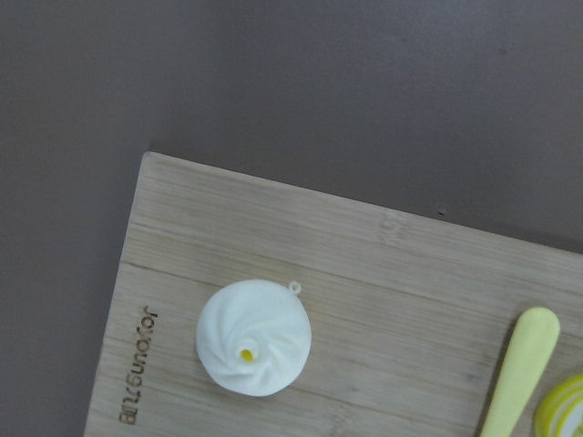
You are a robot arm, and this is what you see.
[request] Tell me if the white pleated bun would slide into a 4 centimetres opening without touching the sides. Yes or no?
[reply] no
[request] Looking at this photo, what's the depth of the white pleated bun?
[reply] It's roughly 20.0 centimetres from the lens.
